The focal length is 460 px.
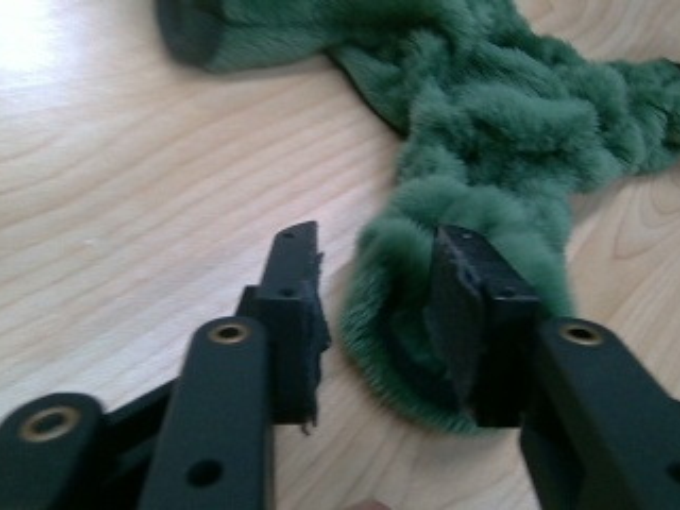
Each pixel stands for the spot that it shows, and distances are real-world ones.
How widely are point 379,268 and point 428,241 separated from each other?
1.3 cm

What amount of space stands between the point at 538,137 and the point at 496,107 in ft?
0.051

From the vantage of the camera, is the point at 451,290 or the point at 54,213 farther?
the point at 54,213

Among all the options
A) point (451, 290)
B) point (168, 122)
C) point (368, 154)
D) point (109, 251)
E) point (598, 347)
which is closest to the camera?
point (598, 347)

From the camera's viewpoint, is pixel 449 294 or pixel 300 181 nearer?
pixel 449 294

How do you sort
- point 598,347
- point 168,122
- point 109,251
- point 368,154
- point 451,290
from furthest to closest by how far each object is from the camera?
point 368,154 → point 168,122 → point 109,251 → point 451,290 → point 598,347

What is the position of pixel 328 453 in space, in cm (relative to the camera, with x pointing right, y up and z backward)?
(-0.3, -4.5, -10.3)

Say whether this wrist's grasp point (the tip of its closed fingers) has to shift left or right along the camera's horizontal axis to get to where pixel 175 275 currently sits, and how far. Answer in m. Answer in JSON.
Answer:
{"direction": "left", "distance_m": 0.048}

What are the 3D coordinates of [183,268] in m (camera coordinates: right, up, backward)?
(-0.039, -0.003, -0.114)

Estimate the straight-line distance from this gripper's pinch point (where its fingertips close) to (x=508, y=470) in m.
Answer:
0.057

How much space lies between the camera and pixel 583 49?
10.36 inches

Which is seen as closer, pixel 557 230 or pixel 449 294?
pixel 449 294

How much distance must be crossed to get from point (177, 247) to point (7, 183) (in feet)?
0.143

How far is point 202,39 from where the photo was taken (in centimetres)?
15.0

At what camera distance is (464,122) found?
135mm

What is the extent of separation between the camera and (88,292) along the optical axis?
0.340 ft

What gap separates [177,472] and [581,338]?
58mm

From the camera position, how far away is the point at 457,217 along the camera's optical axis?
0.111 m

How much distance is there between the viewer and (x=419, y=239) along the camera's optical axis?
0.341 ft

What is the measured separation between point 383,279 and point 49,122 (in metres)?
0.101

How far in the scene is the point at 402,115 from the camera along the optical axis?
0.162m

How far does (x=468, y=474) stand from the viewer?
11.0 centimetres

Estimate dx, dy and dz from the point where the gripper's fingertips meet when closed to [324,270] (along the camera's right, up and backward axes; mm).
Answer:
(-11, 3, -13)

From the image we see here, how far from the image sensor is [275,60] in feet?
0.541

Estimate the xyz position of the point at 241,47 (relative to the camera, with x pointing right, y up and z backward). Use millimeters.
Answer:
(-33, 70, -154)

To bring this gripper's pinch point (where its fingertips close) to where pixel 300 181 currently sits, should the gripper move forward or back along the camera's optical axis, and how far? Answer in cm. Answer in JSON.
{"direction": "forward", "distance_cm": 2.9}

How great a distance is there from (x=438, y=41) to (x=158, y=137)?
98mm
